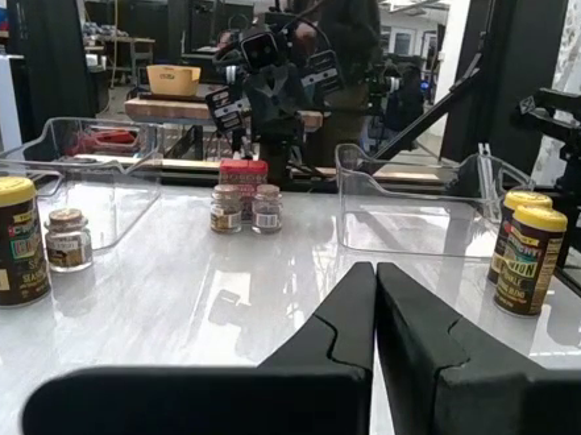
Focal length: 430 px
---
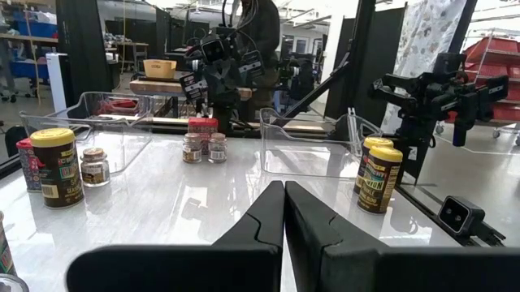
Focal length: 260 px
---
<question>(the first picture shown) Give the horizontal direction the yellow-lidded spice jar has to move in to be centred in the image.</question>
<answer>Left</answer>
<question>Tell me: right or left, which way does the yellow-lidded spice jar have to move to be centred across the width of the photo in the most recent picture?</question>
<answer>Right</answer>
